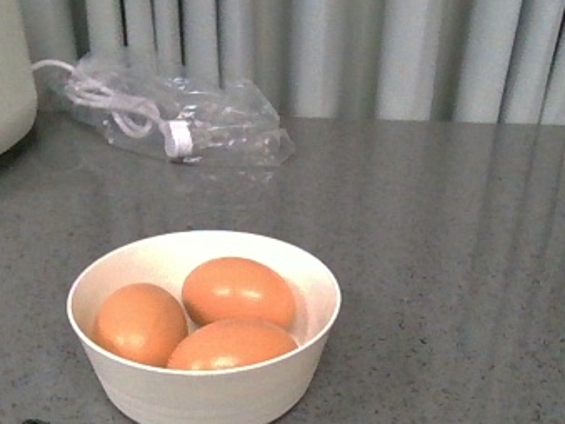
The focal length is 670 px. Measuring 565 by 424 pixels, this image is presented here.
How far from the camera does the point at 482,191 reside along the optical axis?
0.547m

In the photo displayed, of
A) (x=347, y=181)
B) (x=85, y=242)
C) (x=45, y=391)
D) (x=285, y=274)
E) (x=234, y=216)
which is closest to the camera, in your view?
(x=45, y=391)

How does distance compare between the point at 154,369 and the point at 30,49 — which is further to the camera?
the point at 30,49

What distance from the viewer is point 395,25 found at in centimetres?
70.0

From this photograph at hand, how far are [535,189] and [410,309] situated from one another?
0.236m

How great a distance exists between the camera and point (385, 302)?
0.379 metres

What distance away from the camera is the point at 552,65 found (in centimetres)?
71.3

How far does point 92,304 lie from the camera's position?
294mm

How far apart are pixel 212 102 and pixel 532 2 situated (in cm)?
33.5

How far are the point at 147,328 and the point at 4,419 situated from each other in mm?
77

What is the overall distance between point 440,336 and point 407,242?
4.52 inches

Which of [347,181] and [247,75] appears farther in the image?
[247,75]

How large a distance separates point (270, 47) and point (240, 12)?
54mm

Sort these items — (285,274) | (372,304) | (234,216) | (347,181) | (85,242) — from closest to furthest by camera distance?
(285,274) < (372,304) < (85,242) < (234,216) < (347,181)

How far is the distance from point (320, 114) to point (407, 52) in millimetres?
107

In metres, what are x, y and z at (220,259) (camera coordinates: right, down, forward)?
(-0.031, 0.024, 0.330)

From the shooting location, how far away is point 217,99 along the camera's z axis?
0.610m

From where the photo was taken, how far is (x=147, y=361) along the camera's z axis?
271 millimetres

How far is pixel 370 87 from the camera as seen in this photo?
2.431 feet

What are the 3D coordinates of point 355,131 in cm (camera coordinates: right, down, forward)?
(7.4, -8.0, 69.4)

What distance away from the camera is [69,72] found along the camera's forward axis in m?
0.692

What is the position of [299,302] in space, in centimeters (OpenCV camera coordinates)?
(0.8, 4.4, 31.9)

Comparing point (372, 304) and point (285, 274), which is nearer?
point (285, 274)
